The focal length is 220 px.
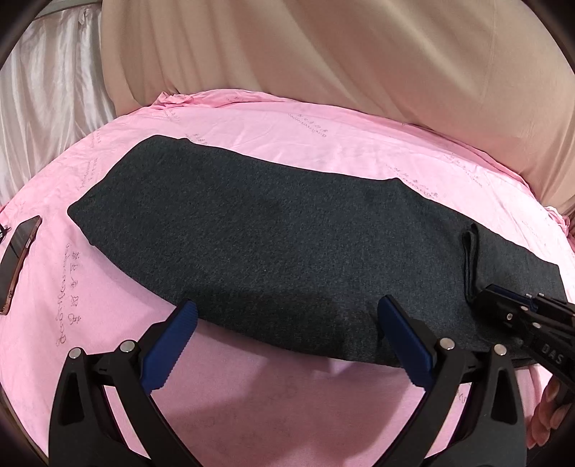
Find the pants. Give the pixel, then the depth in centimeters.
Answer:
(273,244), 14.4 centimeters

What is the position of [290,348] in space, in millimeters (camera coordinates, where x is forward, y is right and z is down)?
(112, 2, 63)

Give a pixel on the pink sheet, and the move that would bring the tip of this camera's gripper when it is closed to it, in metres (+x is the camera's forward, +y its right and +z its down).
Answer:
(323, 140), offset (0.198, 0.059, -0.184)

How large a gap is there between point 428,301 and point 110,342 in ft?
0.719

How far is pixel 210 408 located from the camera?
88 mm

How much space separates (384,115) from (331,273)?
0.413 metres

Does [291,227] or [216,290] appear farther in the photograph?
[291,227]

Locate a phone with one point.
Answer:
(20, 259)

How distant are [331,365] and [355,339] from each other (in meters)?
0.025

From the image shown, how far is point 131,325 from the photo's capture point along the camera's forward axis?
0.372 ft

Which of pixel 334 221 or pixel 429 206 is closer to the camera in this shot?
pixel 334 221

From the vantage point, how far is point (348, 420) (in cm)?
8.9

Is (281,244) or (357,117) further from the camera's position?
(357,117)

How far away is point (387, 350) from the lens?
0.105m

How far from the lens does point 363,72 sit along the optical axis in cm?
31.6

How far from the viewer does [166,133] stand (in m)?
0.335

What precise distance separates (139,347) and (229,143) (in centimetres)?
30.3

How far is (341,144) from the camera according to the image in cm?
32.6

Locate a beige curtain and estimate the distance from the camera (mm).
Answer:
(323, 54), 309 mm

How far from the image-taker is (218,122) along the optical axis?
368mm

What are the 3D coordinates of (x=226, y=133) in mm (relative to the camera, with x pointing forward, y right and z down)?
(328, -98, -165)
